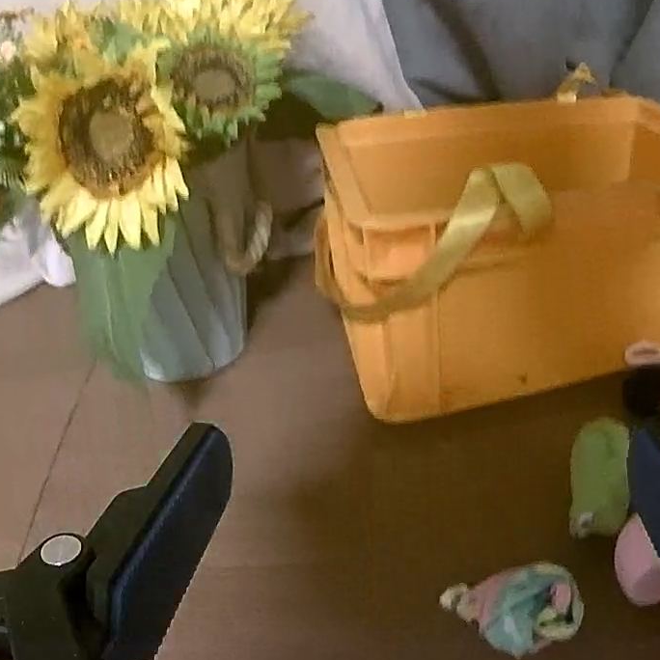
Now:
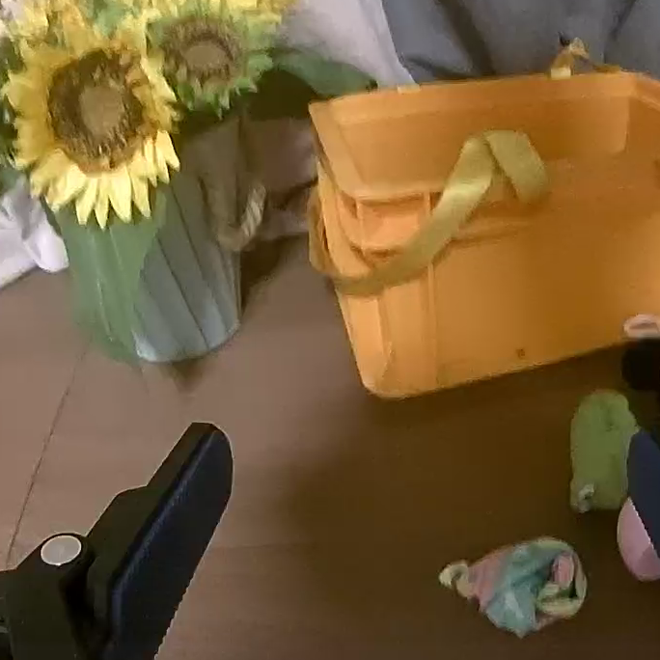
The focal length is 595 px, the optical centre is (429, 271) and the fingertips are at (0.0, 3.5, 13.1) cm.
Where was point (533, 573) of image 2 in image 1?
[532, 598]
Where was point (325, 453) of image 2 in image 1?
[328, 474]
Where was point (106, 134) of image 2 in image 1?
[116, 160]
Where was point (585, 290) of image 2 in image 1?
[587, 318]
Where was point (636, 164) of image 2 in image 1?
[639, 194]
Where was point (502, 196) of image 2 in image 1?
[506, 226]
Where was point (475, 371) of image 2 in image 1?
[477, 397]
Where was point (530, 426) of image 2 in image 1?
[530, 453]
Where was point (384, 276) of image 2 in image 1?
[389, 304]
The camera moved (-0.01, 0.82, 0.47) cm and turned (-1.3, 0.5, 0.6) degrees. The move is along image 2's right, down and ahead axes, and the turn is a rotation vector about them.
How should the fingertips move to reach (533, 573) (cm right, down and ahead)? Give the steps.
In image 1: (532, 598)
Lens distortion: too large to triangulate
Depth ≈ 21.8 cm
Right of the camera ≈ 4.3 cm
Down from the camera ≈ 12.4 cm
From the fingertips = (right, down, depth) − fingertips = (4.3, 12.4, 21.8) − (0.0, 3.5, 13.1) = (4.3, 8.9, 8.7) cm
Would the fingertips close on that exact spot? no
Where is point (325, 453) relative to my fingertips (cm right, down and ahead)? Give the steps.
In image 1: (328, 474)
Lens distortion: small
Corrected for the turn = (328, 474) rotated by (1.3, -0.5, -0.6) degrees = (325, 460)
Parallax in y = 460 − 453 = 7 px, too small to triangulate
Depth ≈ 32.7 cm
Right of the camera ≈ -6.0 cm
Down from the camera ≈ 10.5 cm
From the fingertips = (right, down, depth) − fingertips = (-6.0, 10.5, 32.7) − (0.0, 3.5, 13.1) = (-6.0, 7.0, 19.6) cm
Would the fingertips close on that exact spot? no
